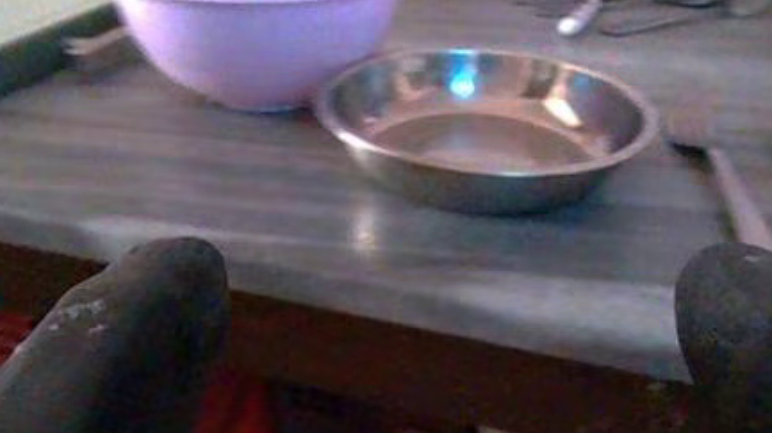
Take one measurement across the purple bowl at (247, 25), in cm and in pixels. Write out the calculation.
Actual span ≈ 12.2 cm
Opposite edges: (127, 25), (389, 25)
Span in the image = 389 − 127 = 262 px
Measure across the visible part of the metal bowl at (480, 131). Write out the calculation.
Actual span ≈ 12.8 cm
Opposite edges: (332, 131), (655, 131)
Span in the image = 655 − 332 = 323 px
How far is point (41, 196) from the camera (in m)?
0.28
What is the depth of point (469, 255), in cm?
25.7
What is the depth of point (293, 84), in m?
0.34
